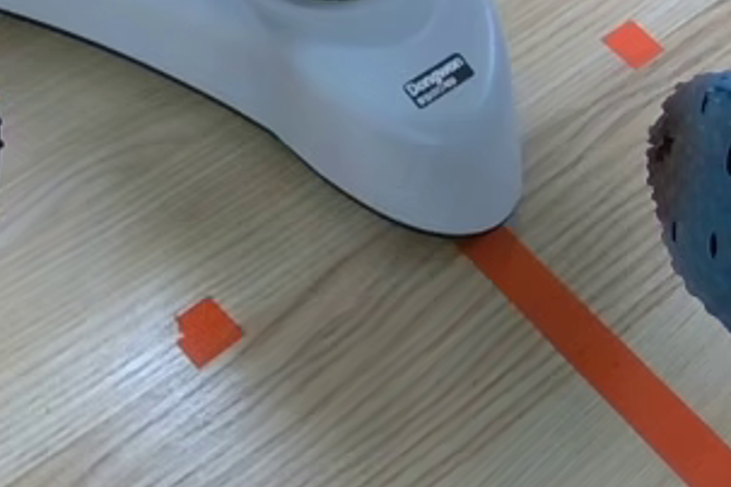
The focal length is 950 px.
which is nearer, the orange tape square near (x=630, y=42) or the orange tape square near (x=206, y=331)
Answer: orange tape square near (x=206, y=331)
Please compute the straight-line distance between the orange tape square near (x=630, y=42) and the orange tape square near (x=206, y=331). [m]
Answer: 0.215
